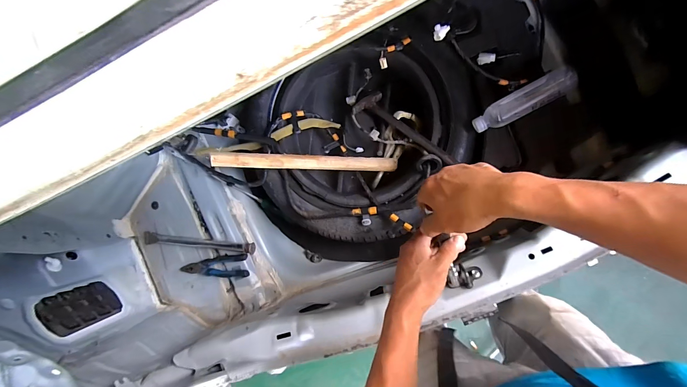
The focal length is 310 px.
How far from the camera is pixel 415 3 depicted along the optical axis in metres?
0.17

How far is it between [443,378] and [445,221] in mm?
325

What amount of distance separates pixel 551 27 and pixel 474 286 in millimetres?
614

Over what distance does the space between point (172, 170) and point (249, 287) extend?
0.36 meters

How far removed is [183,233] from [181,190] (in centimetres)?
11.4

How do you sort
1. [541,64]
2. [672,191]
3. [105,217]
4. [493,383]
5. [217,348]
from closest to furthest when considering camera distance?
1. [672,191]
2. [493,383]
3. [217,348]
4. [541,64]
5. [105,217]

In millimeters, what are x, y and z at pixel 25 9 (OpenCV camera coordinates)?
(-187, -108, 180)

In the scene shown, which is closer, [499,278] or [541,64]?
[499,278]

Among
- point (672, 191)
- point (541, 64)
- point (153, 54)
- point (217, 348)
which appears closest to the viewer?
point (672, 191)

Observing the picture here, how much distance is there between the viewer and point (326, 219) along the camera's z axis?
0.73 m

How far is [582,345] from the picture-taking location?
0.45m

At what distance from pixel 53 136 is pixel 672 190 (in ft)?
3.15

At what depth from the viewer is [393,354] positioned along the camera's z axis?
34.6cm

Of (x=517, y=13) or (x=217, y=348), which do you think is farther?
(x=517, y=13)

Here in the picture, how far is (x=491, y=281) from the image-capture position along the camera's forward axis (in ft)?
1.65

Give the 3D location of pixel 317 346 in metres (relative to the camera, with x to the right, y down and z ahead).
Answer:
(-0.046, 0.274, 0.548)

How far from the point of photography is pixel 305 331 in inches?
21.66

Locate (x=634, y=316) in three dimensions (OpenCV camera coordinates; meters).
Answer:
(1.062, 0.447, 1.113)

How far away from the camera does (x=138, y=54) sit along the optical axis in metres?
0.86

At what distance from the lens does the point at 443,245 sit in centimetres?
40.8

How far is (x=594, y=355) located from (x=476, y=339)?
2.764 feet

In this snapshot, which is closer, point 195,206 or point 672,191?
point 672,191

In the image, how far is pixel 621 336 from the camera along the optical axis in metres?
1.12
